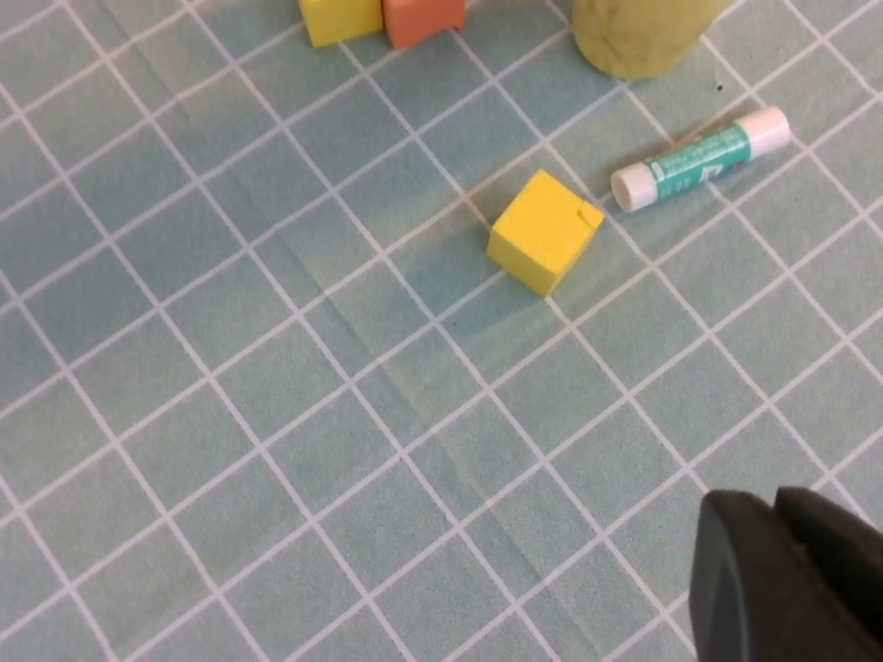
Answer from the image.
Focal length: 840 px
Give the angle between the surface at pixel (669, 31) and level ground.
82 deg

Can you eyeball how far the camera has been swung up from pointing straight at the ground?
14 deg

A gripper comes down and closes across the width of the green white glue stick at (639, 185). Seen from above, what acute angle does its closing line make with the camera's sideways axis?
62 deg

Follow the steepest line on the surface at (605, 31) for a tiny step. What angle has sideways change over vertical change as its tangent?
7 deg

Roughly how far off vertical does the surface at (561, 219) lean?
89 deg

